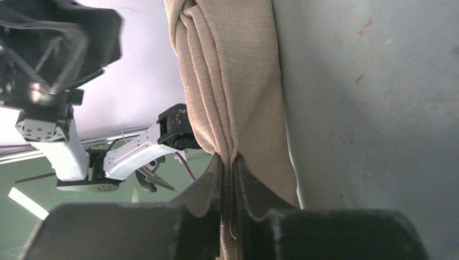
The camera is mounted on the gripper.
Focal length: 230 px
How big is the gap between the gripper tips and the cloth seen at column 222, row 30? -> 0.077 meters
